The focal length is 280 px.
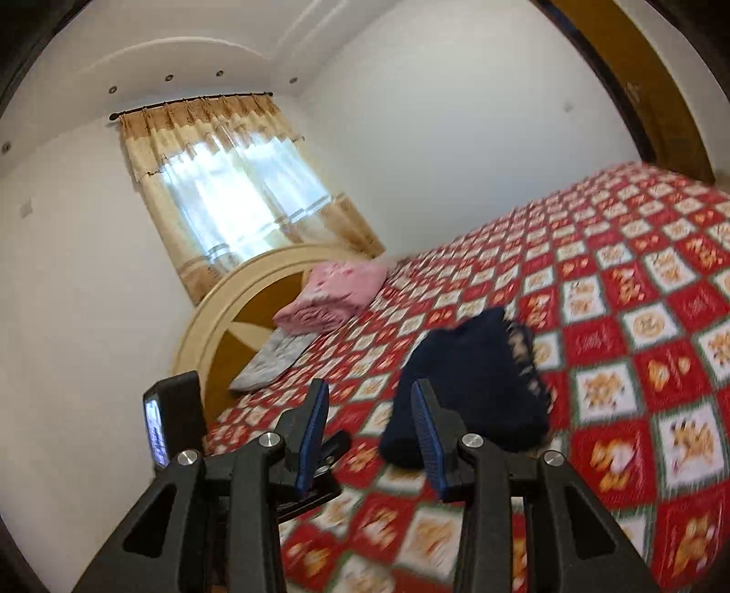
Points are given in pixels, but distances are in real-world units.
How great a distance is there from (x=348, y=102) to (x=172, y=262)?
2.039 meters

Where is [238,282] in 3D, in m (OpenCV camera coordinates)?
(-0.698, -0.170, 1.394)

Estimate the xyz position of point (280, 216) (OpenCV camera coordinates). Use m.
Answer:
(-0.577, -0.647, 1.720)

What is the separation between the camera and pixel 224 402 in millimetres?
1187

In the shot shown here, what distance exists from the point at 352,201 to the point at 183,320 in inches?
67.08

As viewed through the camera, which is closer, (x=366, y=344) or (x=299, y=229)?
(x=366, y=344)

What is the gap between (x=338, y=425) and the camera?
53.7cm

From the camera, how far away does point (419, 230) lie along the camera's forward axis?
2.337 m

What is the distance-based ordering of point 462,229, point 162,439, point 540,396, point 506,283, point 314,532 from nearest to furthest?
point 162,439, point 540,396, point 314,532, point 506,283, point 462,229

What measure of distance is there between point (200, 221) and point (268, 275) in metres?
0.528

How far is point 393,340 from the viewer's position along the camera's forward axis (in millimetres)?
778

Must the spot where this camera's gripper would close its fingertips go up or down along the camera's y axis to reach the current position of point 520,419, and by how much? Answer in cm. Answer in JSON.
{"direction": "down", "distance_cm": 7.0}

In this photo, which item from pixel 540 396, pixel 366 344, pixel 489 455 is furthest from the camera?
pixel 366 344

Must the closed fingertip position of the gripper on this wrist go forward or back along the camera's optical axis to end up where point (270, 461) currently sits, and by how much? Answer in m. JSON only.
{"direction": "back", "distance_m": 0.061}

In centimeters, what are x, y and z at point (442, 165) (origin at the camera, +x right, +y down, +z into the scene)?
(60.0, -120.3, 198.8)

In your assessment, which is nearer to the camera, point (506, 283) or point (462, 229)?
point (506, 283)

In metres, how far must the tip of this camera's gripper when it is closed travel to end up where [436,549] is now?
0.241

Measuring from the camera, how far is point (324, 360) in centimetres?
100.2

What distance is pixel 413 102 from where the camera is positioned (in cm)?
182.0

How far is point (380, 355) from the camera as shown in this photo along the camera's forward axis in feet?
2.466

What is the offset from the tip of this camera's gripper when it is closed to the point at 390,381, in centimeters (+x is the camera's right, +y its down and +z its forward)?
(4.6, 10.5, 45.3)

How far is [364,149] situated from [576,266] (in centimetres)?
224.4

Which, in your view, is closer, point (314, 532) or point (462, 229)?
point (314, 532)

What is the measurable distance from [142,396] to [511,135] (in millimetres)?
2859

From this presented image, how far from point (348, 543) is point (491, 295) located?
2.000ft

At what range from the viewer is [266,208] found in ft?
5.487

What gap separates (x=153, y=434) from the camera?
0.452 ft
